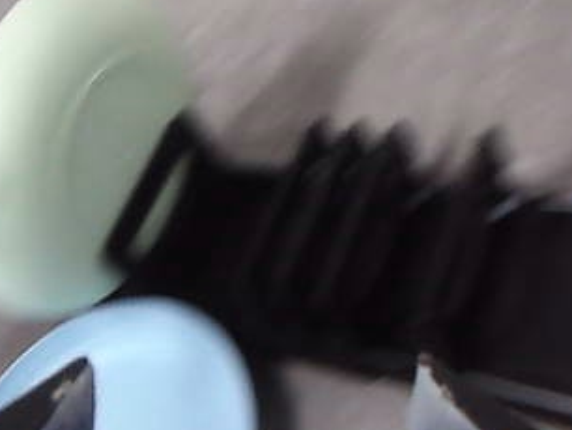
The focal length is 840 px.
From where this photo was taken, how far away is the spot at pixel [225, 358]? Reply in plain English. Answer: 45.8cm or so.
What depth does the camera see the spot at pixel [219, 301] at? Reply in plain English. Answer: I'd estimate 49.6cm.
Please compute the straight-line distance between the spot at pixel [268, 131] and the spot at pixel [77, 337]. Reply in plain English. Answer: About 18.6cm, straight-line.
